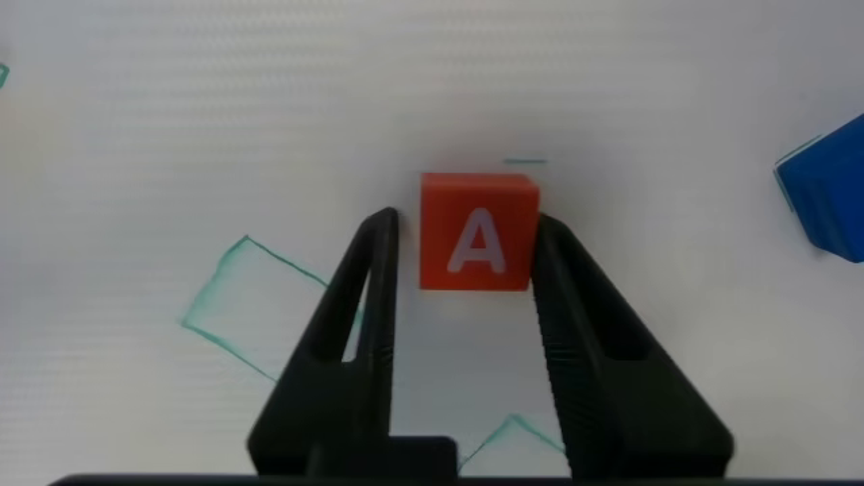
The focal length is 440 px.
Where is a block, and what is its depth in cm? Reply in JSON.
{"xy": [478, 207], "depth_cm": 10.9}
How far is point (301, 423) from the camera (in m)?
0.067
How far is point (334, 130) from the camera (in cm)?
11.7
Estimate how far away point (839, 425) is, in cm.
15.6
